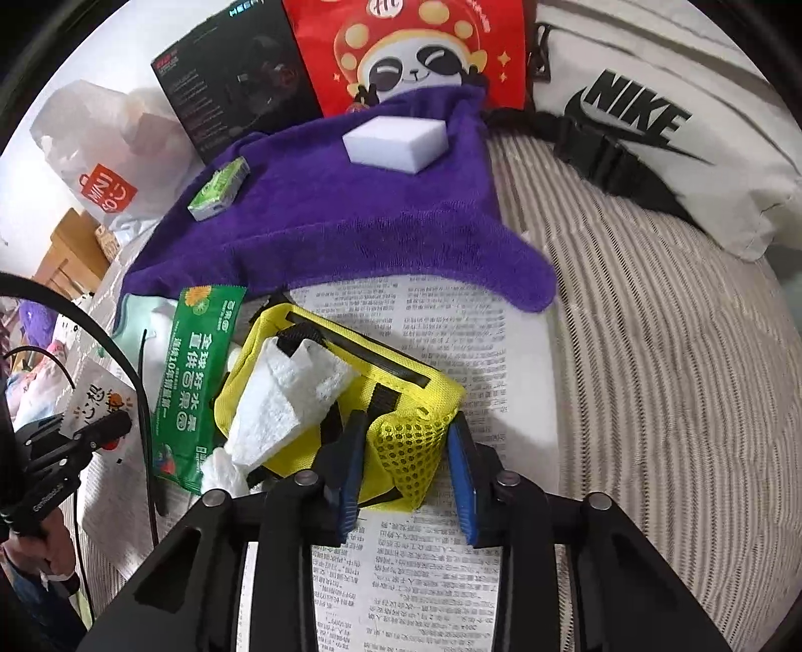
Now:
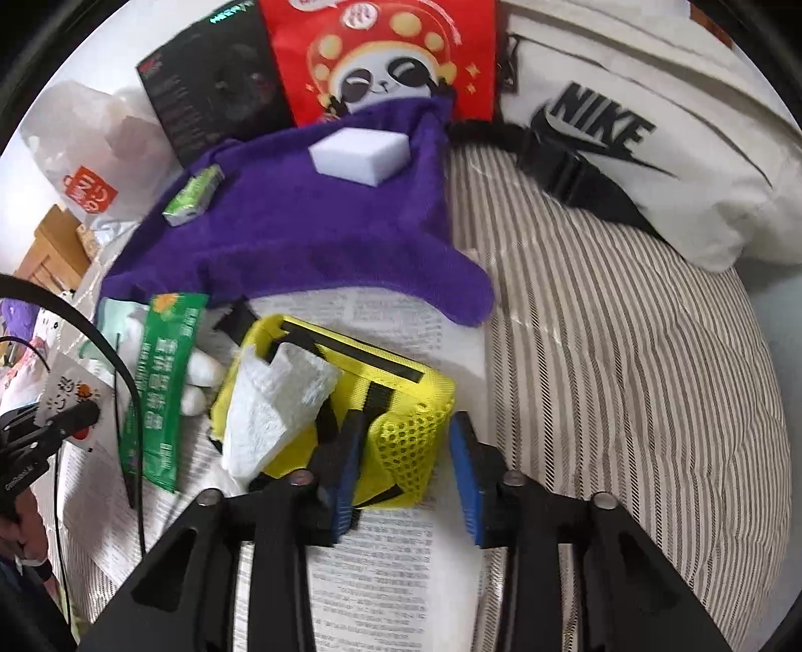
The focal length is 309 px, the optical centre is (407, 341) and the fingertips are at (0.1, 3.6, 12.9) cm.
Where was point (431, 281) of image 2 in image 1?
[490, 267]
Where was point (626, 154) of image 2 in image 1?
[663, 142]
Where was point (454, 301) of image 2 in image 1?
[515, 287]
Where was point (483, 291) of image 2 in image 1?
[545, 276]
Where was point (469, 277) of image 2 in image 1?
[531, 261]
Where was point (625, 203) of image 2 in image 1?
[663, 191]
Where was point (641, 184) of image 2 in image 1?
[678, 172]
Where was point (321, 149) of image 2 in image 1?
[355, 137]
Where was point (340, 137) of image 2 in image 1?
[374, 125]
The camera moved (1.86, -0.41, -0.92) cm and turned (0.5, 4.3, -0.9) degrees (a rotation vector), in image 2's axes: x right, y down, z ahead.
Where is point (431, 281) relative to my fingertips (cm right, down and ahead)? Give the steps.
In image 1: (490, 267)
Lens distortion: too large to triangulate
Estimated depth ≈ 15.8 cm
Right of the camera = (x - centre x) × depth / focal length = (431 - 407) × 15.8 / 309 = 1.2 cm
Down from the camera = (y - centre y) × depth / focal length = (281 - 341) × 15.8 / 309 = -3.1 cm
From the fingertips = (right, down, depth) - fingertips = (1.2, -3.1, 15.8) - (0.1, 3.6, 12.9) = (1.1, -6.7, 2.9) cm
Between the fingers? no
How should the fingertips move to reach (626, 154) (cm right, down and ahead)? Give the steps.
In image 1: (663, 142)
Lens distortion: too large to triangulate
Estimated depth ≈ 16.0 cm
Right of the camera ≈ 16.8 cm
Down from the camera ≈ -14.4 cm
From the fingertips = (right, down, depth) - fingertips = (16.8, -14.4, 16.0) - (0.1, 3.6, 12.9) = (16.7, -18.0, 3.1) cm
Between the fingers? no
